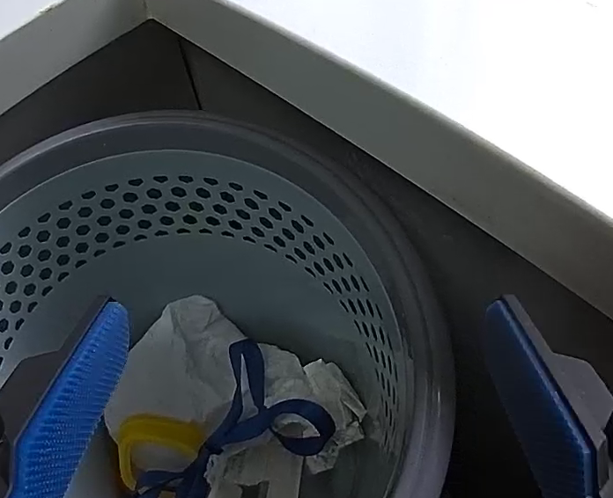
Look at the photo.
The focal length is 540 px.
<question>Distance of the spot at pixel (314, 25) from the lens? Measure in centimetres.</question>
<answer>18.2 centimeters</answer>
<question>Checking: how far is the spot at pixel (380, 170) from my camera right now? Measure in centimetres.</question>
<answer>21.9 centimeters</answer>
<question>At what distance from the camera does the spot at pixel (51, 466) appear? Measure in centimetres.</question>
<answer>7.9 centimeters</answer>
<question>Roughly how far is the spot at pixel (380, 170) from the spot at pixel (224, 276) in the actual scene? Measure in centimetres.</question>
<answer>16.4 centimeters</answer>
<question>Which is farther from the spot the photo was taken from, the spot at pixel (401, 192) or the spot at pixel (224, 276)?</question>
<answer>the spot at pixel (224, 276)</answer>
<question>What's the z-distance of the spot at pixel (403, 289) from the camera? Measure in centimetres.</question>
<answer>20.1 centimeters</answer>
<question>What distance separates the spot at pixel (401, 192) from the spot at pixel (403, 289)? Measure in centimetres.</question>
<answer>4.2 centimeters</answer>
